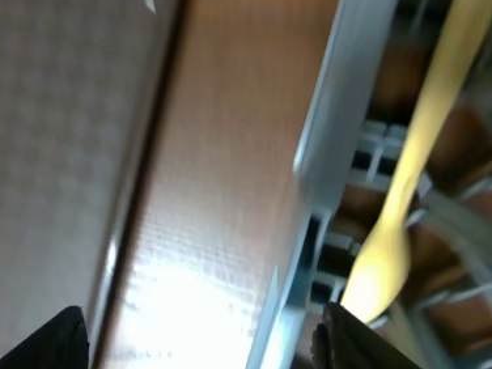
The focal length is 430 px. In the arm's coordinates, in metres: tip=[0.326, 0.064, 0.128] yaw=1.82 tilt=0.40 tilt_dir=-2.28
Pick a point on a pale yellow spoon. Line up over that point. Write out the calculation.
Pale yellow spoon: pixel (421, 162)
Where the gripper would land: (256, 225)
Offset right in the picture ≈ 0.072 m
Offset up in the picture ≈ 0.035 m
Picture right, in the arm's axes = (cos(yaw), sin(yaw)) = (cos(1.82), sin(1.82)) = (-0.247, 0.969)
Picture up, in the arm's axes = (-sin(yaw), cos(yaw)) = (-0.969, -0.247)
Move = offset right × picture right + offset up × picture up = 0.072 × (-0.247, 0.969) + 0.035 × (-0.969, -0.247) = (-0.052, 0.061) m
Target = tip + move = (0.326, 0.064) + (-0.052, 0.061) = (0.274, 0.125) m
Distance to move = √((-0.052)² + 0.061²) = 0.080 m
Lined up before moving (within 0.02 m)? 0.080 ≥ 0.02, so no
